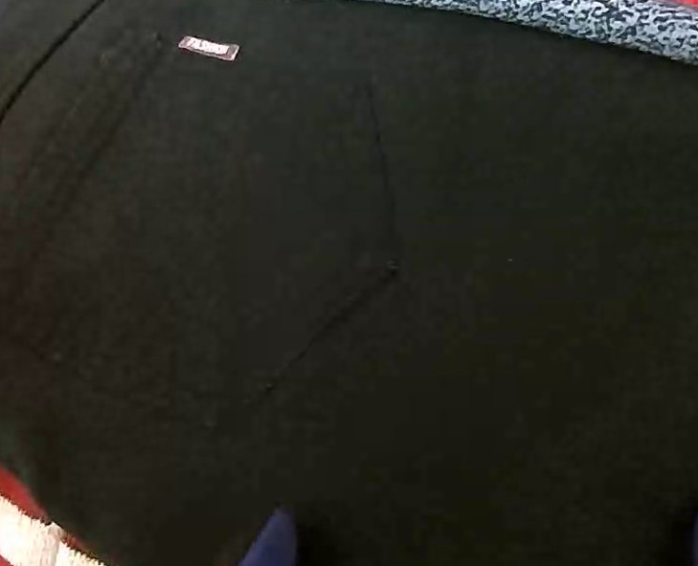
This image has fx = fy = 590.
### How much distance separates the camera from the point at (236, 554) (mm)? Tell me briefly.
From where the picture was taken, the point at (236, 554) is about 95 mm away.

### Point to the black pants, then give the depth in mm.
(467, 316), 128 mm

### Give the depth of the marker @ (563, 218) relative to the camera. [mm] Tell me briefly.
This photo doesn't show any marker.

